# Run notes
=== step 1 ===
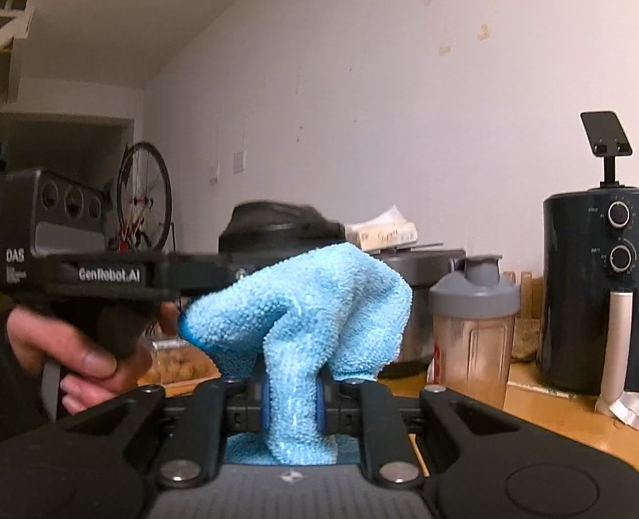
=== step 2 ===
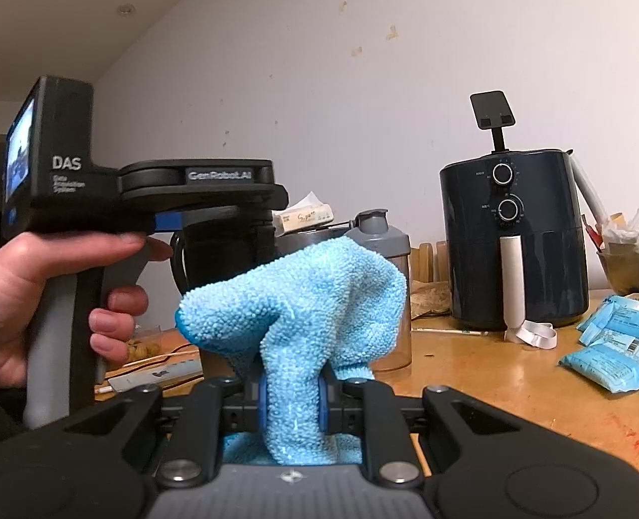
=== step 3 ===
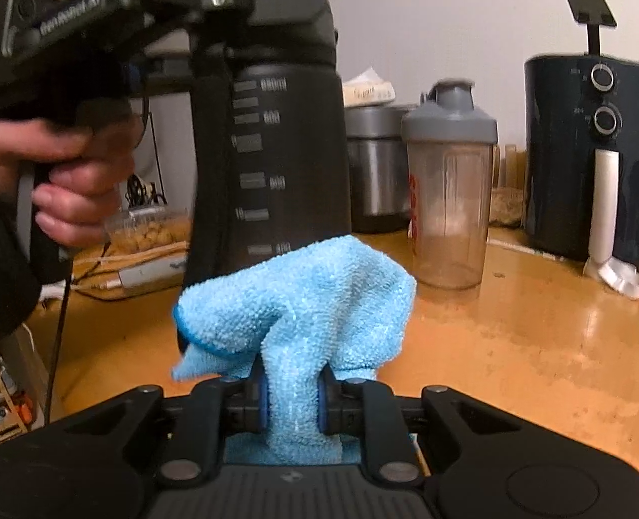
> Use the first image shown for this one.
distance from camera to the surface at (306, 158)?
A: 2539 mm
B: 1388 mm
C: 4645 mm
B
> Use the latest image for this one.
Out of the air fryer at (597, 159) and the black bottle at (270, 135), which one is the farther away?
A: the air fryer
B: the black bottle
A
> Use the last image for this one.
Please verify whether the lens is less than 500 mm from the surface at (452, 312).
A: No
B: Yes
B
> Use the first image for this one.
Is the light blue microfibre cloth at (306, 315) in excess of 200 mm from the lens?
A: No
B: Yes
A
